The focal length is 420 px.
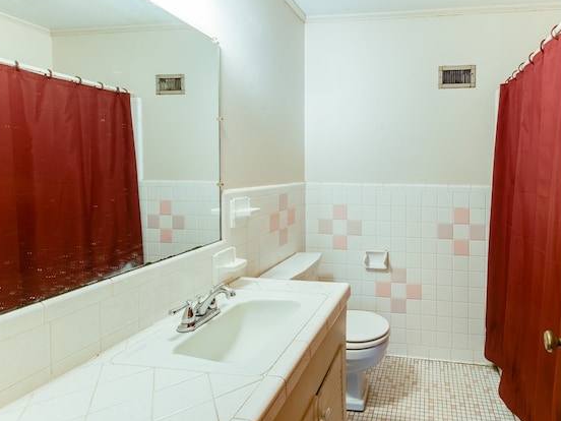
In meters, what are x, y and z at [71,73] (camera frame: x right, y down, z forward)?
(-0.51, -0.33, 1.03)

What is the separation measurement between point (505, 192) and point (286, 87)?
4.62 feet

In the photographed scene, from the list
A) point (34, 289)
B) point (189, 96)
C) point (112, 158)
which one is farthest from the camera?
point (189, 96)

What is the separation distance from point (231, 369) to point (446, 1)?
99.7 inches

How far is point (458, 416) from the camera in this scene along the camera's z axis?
2.16 m

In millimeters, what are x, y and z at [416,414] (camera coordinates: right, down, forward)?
(715, 1073, 2189)

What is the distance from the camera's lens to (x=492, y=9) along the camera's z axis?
2.56 m

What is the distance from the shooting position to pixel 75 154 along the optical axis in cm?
105

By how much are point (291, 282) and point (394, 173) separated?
1.42 metres

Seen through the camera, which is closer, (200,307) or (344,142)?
(200,307)

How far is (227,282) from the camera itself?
5.64 ft

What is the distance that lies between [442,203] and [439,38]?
1.07 meters

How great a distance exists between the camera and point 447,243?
272cm

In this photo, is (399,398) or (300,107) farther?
(300,107)

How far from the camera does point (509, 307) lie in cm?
209

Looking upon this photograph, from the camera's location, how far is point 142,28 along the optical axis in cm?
129

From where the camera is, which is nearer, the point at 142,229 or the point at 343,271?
the point at 142,229

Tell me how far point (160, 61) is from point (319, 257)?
1633 millimetres

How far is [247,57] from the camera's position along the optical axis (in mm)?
1970

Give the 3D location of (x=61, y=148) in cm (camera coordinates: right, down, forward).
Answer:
(-52, -15, 101)

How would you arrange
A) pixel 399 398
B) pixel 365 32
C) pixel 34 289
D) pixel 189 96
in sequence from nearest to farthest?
pixel 34 289 → pixel 189 96 → pixel 399 398 → pixel 365 32

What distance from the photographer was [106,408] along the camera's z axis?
2.65 ft

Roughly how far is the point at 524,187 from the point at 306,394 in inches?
56.4
